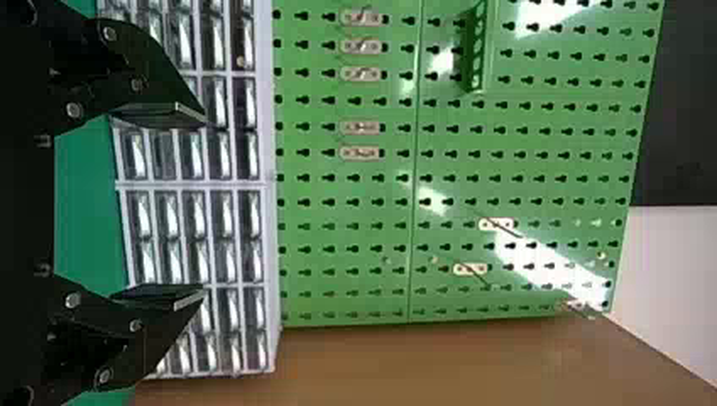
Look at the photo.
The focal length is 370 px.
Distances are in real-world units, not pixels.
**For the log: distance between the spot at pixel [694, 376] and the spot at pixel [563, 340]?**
About 24.1 cm.

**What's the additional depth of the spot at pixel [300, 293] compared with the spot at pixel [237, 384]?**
About 16.3 cm.

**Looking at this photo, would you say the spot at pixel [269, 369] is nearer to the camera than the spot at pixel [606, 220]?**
Yes.

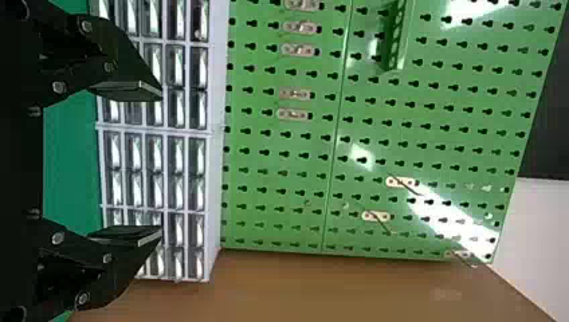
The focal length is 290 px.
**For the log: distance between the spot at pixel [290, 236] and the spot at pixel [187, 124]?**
About 46.2 cm.

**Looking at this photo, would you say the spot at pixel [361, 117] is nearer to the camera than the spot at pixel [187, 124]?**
No.

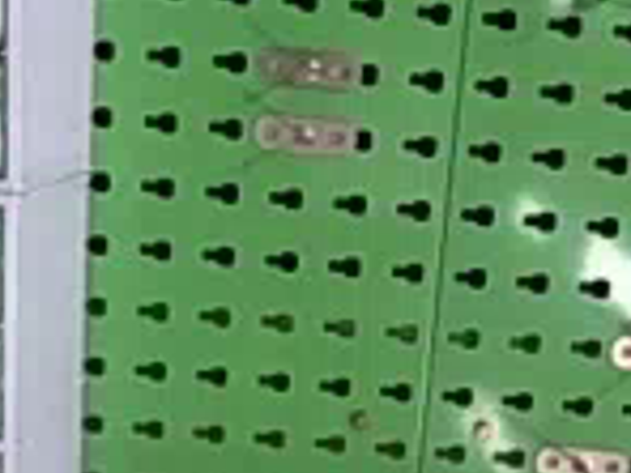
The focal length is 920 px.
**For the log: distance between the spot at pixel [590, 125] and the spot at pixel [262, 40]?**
About 28.4 cm.

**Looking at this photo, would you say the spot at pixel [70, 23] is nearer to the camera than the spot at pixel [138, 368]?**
Yes.

